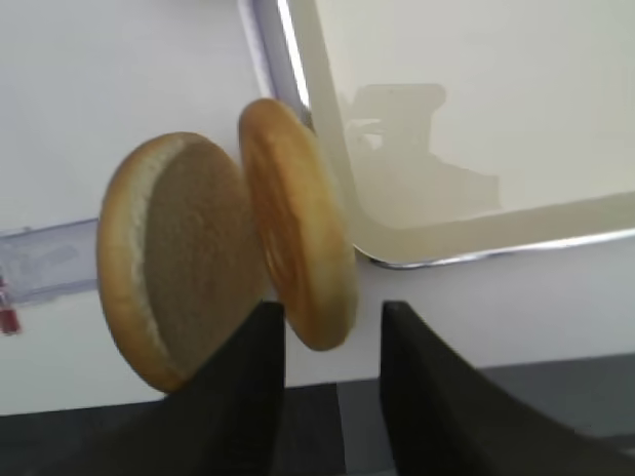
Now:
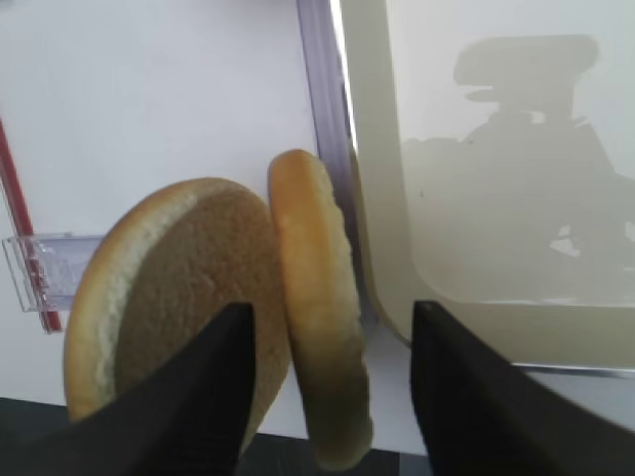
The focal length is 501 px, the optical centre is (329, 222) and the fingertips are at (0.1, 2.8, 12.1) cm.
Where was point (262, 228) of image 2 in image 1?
[231, 181]
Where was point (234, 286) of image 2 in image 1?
[217, 227]
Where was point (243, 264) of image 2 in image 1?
[221, 209]
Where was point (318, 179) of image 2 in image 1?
[293, 114]
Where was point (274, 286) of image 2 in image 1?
[246, 233]
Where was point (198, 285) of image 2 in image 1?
[192, 219]
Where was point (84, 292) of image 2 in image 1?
[110, 210]
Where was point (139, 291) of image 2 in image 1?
[154, 211]
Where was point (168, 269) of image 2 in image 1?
[170, 200]
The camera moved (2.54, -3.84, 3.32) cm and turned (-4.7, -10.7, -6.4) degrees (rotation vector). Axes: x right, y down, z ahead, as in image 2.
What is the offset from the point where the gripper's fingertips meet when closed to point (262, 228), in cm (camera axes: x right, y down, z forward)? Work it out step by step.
Match in image 1: (231, 181)
Lens distortion: small
Corrected for the turn = (231, 181) rotated by (4.7, 10.7, 6.4) degrees = (333, 135)
Disparity in y = 135 − 228 = -93 px
Pixels from centre = 135 − 222 = -87 px
Depth = (focal length × move down − pixels from centre × move ahead) / disparity = (501 × (-3.84) − (-87) × 3.32) / (-93) = (-1923.84 − (-288.84)) / (-93) = -1635 / (-93) = 17.6 cm
Right of the camera = (x − centre x) × depth / focal length = (262 − 329) × 17.6 / 501 = -2.4 cm
Down from the camera = (y − centre y) × depth / focal length = (228 − 222) × 17.6 / 501 = 0.2 cm
From the fingertips = (right, down, depth) − fingertips = (-2.4, 0.2, 17.6) − (0.1, 2.8, 12.1) = (-2.5, -2.6, 5.5) cm
Is that point where the fingertips would close? no
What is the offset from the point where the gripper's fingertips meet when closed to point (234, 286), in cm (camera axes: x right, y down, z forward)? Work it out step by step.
Match in image 1: (217, 227)
Lens distortion: small
Corrected for the turn = (217, 227) rotated by (4.7, 10.7, 6.4) degrees = (314, 179)
Disparity in y = 179 − 286 = -107 px
Pixels from centre = 179 − 222 = -43 px
Depth = (focal length × move down − pixels from centre × move ahead) / disparity = (501 × (-3.84) − (-43) × 3.32) / (-107) = (-1923.84 − (-142.76)) / (-107) = -1781.08 / (-107) = 16.6 cm
Right of the camera = (x − centre x) × depth / focal length = (234 − 329) × 16.6 / 501 = -3.1 cm
Down from the camera = (y − centre y) × depth / focal length = (286 − 222) × 16.6 / 501 = 2.1 cm
From the fingertips = (right, down, depth) − fingertips = (-3.1, 2.1, 16.6) − (0.1, 2.8, 12.1) = (-3.2, -0.7, 4.5) cm
Is that point where the fingertips would close? no
